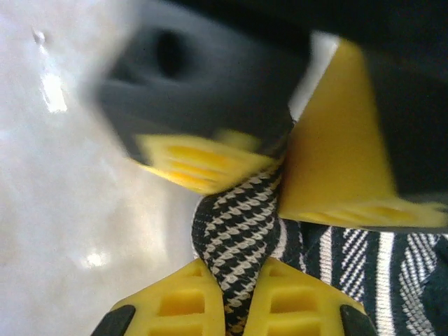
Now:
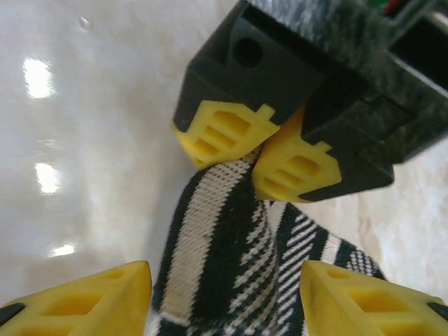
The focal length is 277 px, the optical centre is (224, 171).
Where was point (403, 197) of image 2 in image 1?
hidden
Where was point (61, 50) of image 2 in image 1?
[13, 75]
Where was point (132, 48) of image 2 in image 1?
[104, 60]
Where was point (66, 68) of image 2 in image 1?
[21, 98]
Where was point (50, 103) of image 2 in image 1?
[3, 145]
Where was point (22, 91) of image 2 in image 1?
out of view
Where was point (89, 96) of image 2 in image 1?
[54, 128]
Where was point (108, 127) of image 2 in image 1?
[82, 163]
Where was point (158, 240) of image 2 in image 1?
hidden
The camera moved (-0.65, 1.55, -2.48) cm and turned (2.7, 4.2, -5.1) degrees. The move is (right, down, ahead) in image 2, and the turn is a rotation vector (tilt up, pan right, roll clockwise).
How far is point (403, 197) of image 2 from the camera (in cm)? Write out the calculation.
Match in image 1: hidden, so can't triangulate
Depth by eye ≈ 26.1 cm
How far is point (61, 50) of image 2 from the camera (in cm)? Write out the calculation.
Match in image 1: (13, 75)
Lens distortion: small
With the camera's turn undone = (13, 75) rotated by (-2.7, -4.2, 5.1) degrees = (-7, 64)
Disparity in x = -7 − 61 = -68 px
Pixels from centre = -7 − 224 = -231 px
Depth = (focal length × move right − pixels from centre × move ahead) / disparity = (277 × (-0.65) − (-231) × (-2.48)) / (-68) = (-180.05 − 572.88) / (-68) = -752.93 / (-68) = 11.1 cm
